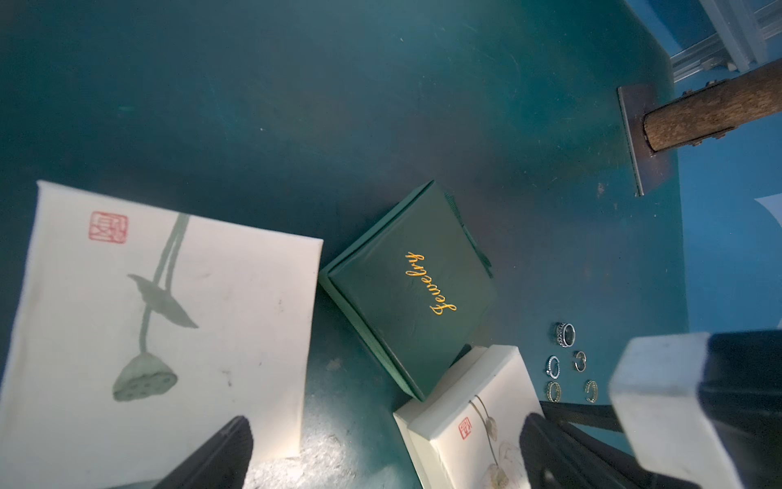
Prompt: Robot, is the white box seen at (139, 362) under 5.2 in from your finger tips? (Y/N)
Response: Y

